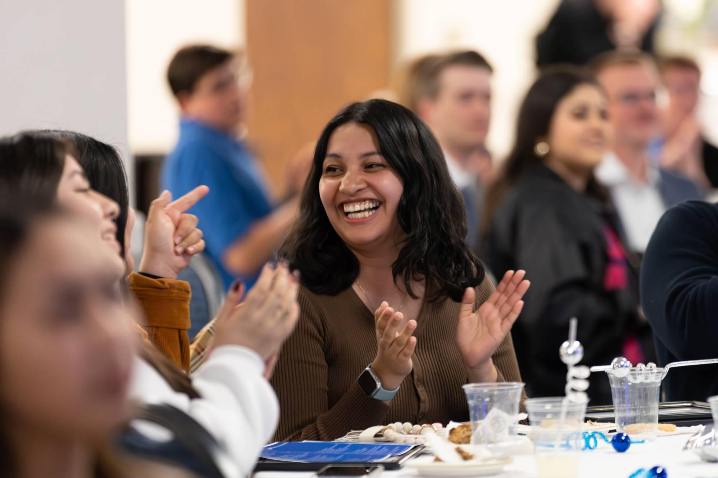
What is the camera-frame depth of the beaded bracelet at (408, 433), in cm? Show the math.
Edges: (380, 430), (445, 432)
Actual span across the view ≈ 10.7 cm
Span in the image = √((445 - 380)² + (432 - 430)²) = 65 px
Focal length ≈ 2540 px
Distance = focal length × actual span / span in the image = 2540 × 10.7 / 65 = 418.1 cm
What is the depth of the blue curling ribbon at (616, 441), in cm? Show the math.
Edges: (581, 439), (644, 441)
Actual span across the view ≈ 9.9 cm
Span in the image = √((644 - 581)² + (441 - 439)²) = 63 px
Distance = focal length × actual span / span in the image = 2540 × 9.9 / 63 = 399.1 cm
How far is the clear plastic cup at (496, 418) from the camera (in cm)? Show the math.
Edges: (496, 382), (496, 454)
Actual span across the view ≈ 11.1 cm
Span in the image = 454 - 382 = 72 px
Distance = focal length × actual span / span in the image = 2540 × 11.1 / 72 = 391.6 cm
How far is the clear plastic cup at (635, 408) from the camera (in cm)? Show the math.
Edges: (635, 367), (635, 438)
Actual span across the view ≈ 11.6 cm
Span in the image = 438 - 367 = 71 px
Distance = focal length × actual span / span in the image = 2540 × 11.6 / 71 = 415.0 cm
